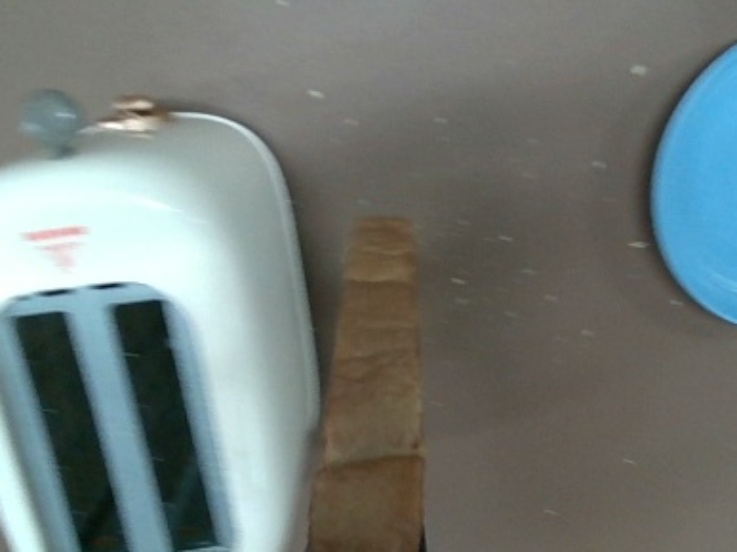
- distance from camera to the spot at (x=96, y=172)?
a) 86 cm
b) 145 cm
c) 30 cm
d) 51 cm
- c
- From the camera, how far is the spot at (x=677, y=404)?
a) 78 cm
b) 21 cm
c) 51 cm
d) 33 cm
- c
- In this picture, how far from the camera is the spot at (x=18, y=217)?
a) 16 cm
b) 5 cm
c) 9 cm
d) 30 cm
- d
